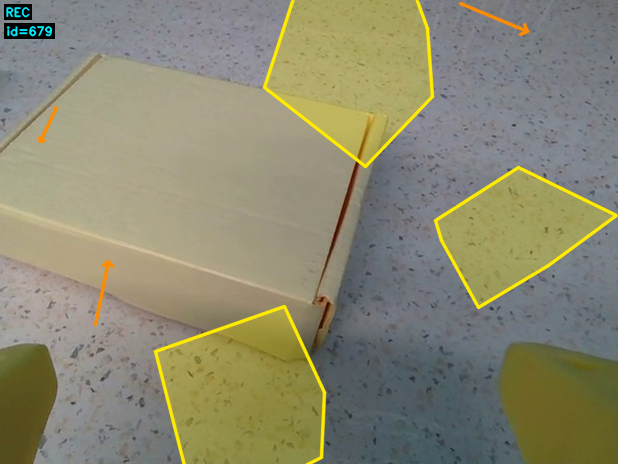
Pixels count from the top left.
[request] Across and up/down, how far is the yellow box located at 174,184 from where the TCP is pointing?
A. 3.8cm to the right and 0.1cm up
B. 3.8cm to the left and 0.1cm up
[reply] B
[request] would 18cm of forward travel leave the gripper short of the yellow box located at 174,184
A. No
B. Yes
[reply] A
